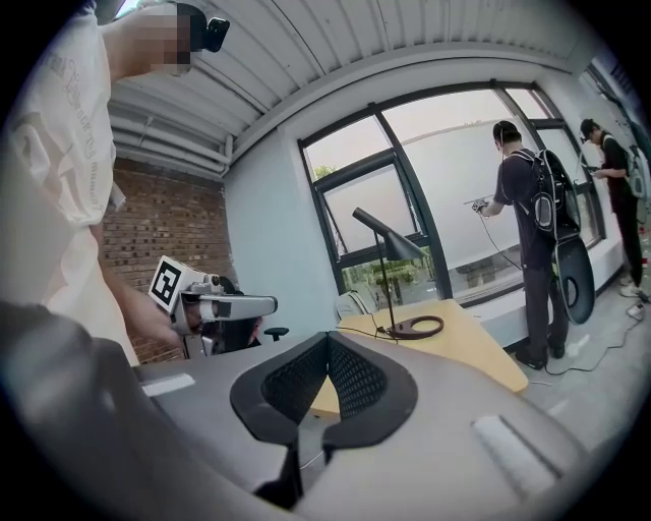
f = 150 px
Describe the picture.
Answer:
A fisheye view of a room with large windows, a desk lamp on a light wooden table, a dark-edged gripper in front, and several people, some wearing backpacks and handling devices.
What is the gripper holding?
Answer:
The gripper in front isn't holding anything.
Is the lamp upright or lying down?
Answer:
Upright
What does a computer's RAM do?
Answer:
It temporarily stores the data and programs the computer is using so they can be accessed quickly.
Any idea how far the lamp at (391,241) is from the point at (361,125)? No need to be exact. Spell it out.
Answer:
One hundred sixty-four centimetres.
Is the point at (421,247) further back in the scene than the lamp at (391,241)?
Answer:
Yep.
